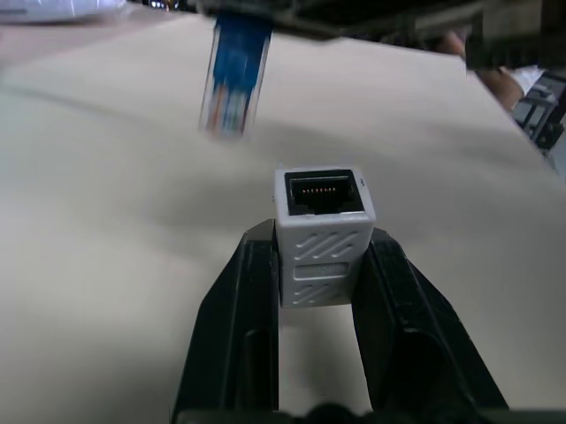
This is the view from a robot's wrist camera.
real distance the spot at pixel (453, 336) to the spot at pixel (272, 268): 4 cm.
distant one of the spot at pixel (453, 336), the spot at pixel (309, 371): The spot at pixel (309, 371).
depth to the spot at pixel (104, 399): 8 cm.
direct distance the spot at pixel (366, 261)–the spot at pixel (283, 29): 6 cm.
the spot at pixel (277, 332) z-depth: 6 cm.
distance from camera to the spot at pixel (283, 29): 8 cm.
